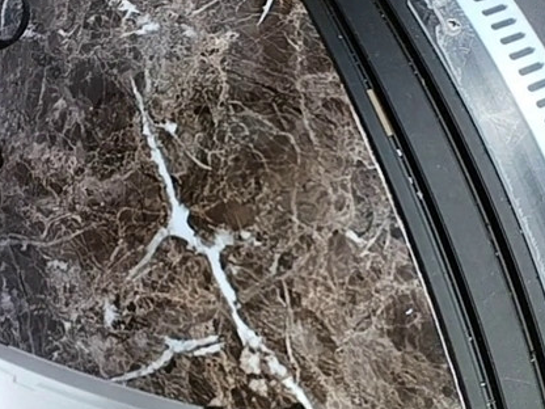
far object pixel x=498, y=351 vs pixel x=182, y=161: pixel x=182, y=161
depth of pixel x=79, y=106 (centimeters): 27
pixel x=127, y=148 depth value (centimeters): 26
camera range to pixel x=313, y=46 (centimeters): 25
